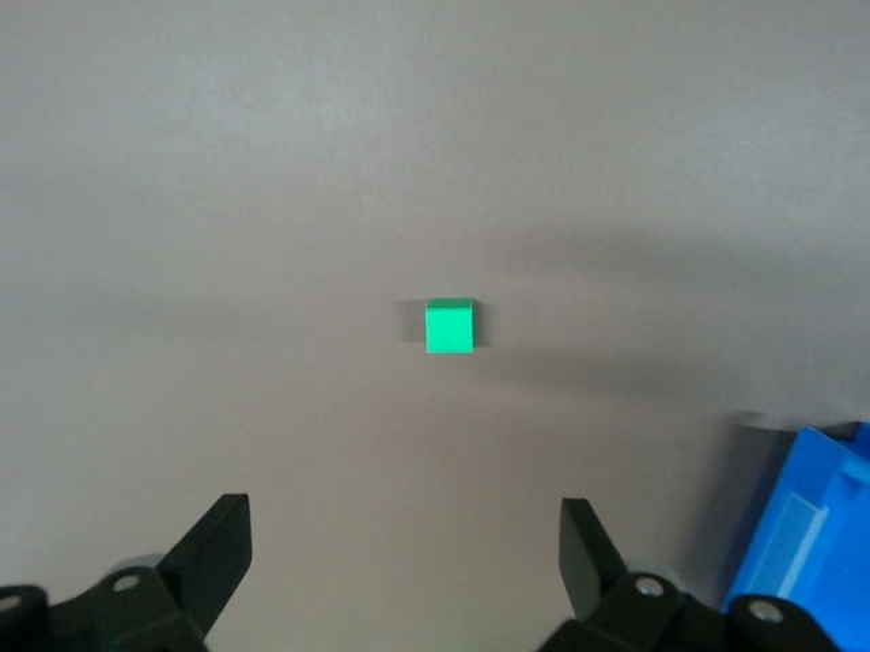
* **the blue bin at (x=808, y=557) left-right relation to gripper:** right
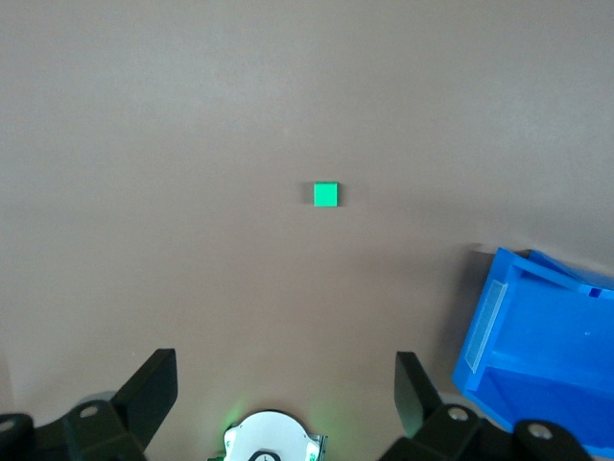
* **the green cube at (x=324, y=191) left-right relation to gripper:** right
